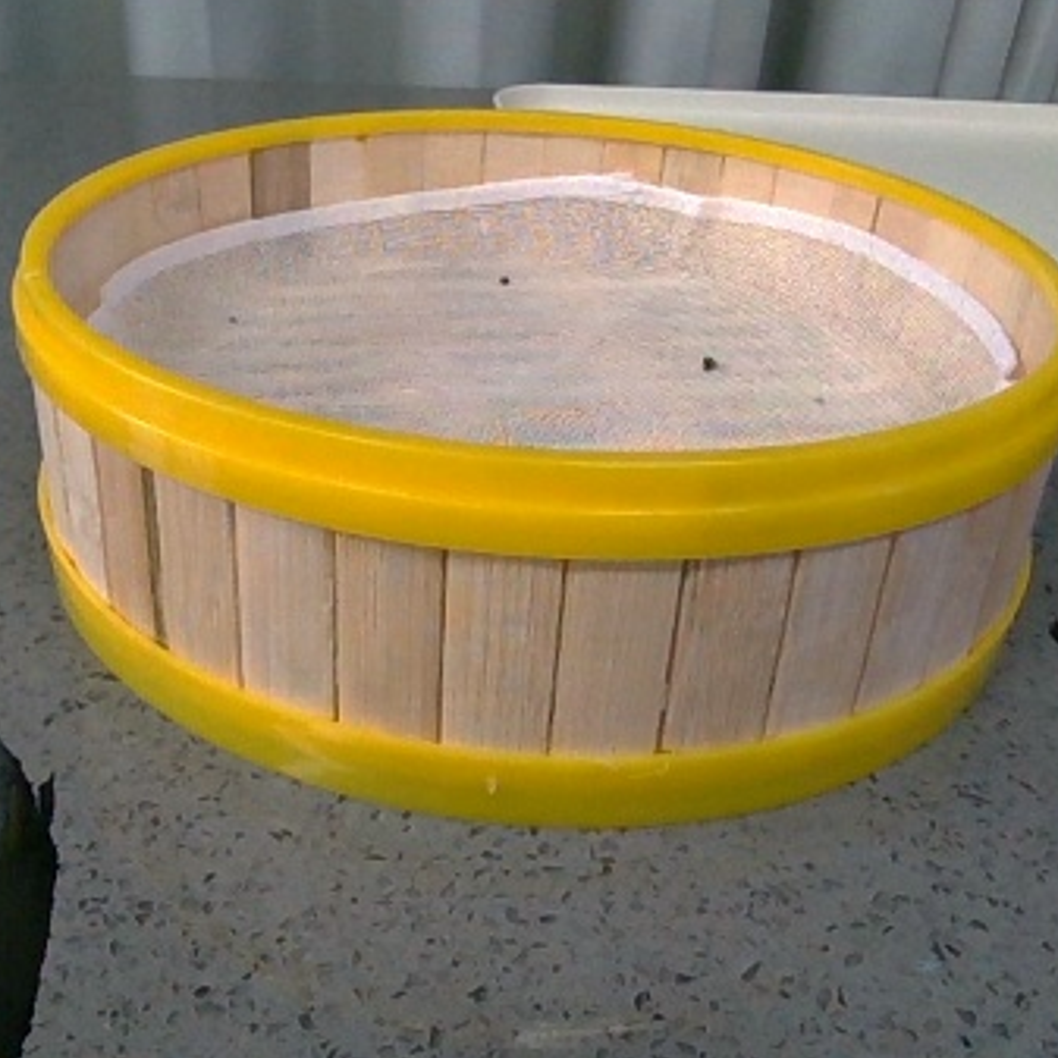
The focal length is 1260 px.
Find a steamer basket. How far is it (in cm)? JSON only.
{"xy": [428, 623], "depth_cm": 19.2}
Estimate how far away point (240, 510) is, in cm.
19.3
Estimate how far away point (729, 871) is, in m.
0.202
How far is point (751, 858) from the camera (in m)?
0.205
